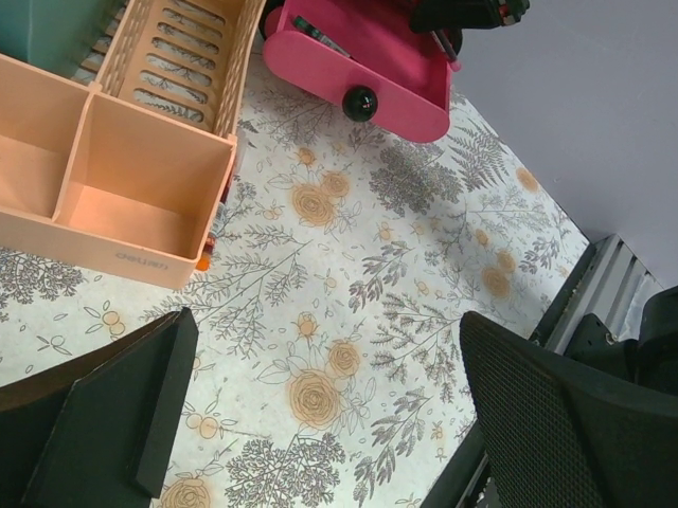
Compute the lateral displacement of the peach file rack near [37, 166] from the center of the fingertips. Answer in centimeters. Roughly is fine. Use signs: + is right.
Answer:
-18
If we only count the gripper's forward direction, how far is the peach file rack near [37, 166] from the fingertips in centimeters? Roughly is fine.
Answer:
14
